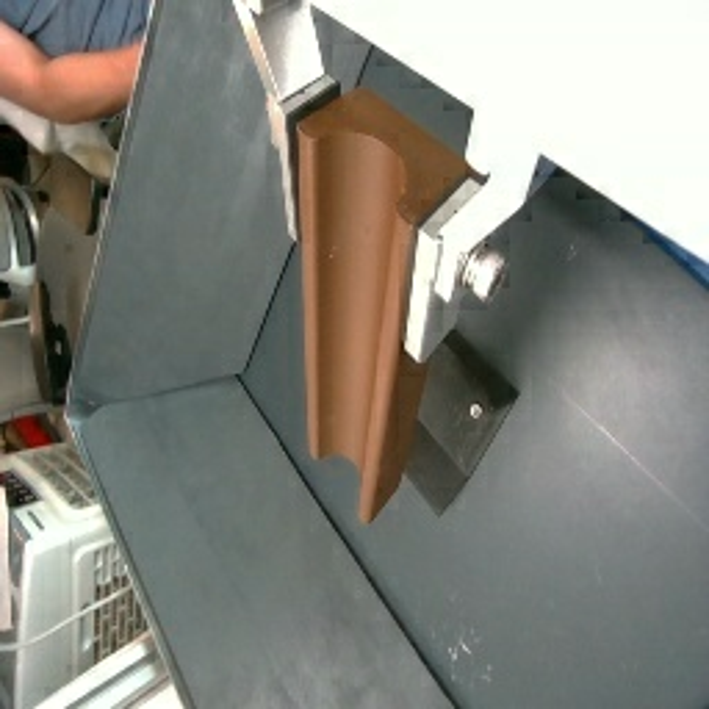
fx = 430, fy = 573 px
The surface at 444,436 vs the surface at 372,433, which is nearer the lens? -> the surface at 372,433
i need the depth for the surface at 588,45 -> approx. 64 millimeters
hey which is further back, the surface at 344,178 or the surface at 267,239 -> the surface at 267,239
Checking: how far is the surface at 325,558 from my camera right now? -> approx. 492 millimeters
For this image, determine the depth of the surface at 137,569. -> approx. 508 millimeters
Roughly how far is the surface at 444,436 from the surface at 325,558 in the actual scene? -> approx. 180 millimeters
